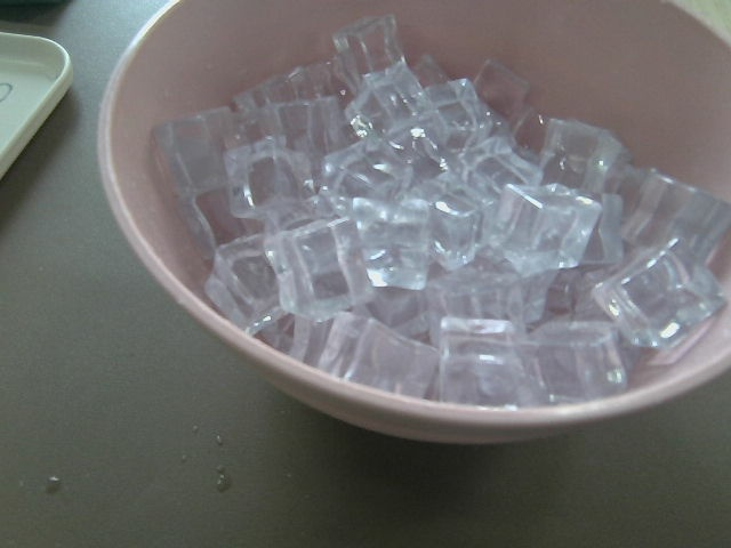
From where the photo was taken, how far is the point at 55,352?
213 mm

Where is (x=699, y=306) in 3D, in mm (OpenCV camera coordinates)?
(94, 8, 149)

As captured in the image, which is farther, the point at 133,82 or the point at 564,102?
the point at 564,102

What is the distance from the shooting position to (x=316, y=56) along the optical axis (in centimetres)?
22.6

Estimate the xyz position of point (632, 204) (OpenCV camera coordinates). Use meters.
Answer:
(0.093, -0.025, 0.185)

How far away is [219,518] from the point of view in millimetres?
182

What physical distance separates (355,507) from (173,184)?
4.98 inches

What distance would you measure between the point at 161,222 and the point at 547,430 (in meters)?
0.12

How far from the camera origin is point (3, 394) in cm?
20.3

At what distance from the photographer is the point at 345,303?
0.16 metres

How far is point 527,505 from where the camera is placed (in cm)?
18.7

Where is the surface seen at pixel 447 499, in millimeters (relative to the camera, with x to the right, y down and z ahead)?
(29, 78, 187)

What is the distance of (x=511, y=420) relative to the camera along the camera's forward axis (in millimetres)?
103

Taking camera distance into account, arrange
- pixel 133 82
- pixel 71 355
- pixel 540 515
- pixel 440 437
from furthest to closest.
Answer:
pixel 71 355 > pixel 540 515 > pixel 133 82 > pixel 440 437

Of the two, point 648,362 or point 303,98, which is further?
point 303,98

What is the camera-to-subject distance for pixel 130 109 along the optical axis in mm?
158

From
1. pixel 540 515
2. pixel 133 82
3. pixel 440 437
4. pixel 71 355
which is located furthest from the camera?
pixel 71 355

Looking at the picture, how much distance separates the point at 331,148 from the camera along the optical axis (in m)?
0.21

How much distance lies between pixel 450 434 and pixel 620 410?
0.124 feet

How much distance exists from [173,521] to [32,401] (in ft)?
0.24

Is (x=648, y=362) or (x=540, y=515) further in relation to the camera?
(x=540, y=515)

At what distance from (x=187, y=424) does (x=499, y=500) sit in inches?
4.61

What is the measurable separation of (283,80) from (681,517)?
222mm
